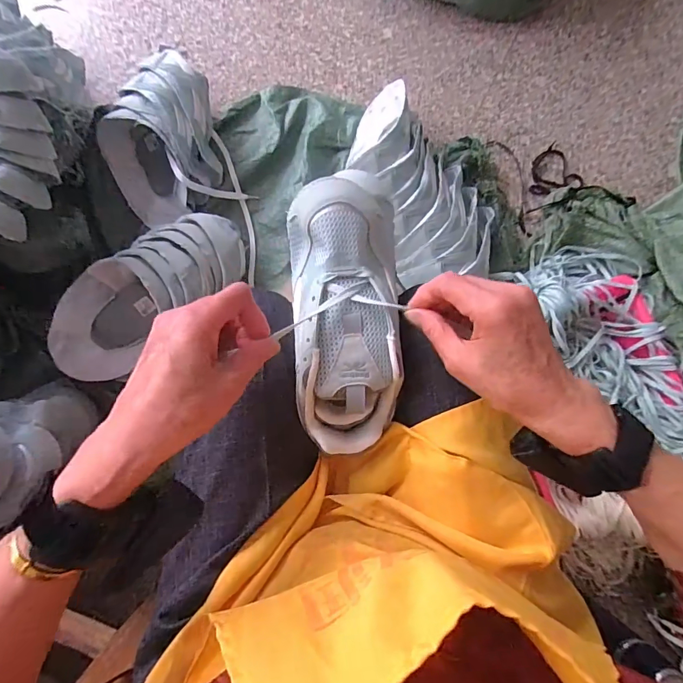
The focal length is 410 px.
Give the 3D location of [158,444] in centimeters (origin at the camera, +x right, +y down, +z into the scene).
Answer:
(-10.4, 5.9, 23.2)

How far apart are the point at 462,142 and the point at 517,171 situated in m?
0.133

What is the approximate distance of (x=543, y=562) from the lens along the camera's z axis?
1.069 ft

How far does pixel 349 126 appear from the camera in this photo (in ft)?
2.675

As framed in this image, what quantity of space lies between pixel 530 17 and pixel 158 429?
43.42 inches

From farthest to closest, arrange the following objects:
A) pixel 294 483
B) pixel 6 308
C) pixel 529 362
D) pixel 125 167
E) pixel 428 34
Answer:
pixel 428 34, pixel 125 167, pixel 6 308, pixel 294 483, pixel 529 362

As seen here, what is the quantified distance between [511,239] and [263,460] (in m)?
0.666

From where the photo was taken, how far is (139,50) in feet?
2.778

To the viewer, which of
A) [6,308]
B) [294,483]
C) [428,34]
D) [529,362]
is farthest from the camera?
[428,34]

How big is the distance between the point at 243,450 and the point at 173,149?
598mm

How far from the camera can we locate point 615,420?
11.15 inches

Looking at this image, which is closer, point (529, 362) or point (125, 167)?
point (529, 362)

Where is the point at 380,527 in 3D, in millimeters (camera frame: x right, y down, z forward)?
(34, 161, 354)

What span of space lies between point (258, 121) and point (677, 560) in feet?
2.926

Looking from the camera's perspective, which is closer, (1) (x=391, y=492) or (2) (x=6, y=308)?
(1) (x=391, y=492)

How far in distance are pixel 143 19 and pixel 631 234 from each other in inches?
42.69

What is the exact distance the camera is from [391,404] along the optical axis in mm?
386

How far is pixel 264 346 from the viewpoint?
305 mm

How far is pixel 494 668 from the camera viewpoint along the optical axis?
232mm

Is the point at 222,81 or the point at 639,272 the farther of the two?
the point at 222,81

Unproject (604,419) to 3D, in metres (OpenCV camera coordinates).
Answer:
(0.182, 0.054, 0.283)

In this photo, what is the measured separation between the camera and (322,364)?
34.7 cm

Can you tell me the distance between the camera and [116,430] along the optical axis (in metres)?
0.234
